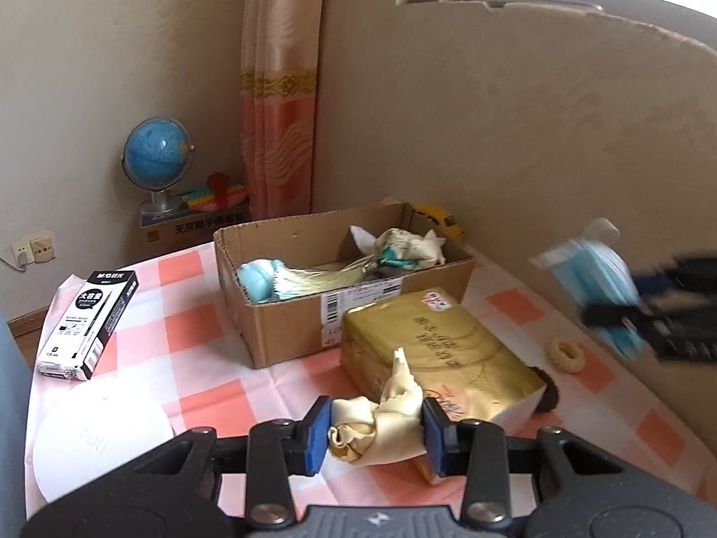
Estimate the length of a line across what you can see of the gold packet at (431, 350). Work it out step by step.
True span: about 15.4 cm
Opposite edges: (343, 328), (539, 377)
Span in pixels = sqrt((539 - 343)^2 + (377 - 328)^2) = 202 px
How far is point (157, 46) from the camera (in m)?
0.745
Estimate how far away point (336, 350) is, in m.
0.336
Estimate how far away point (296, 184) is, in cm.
90.5
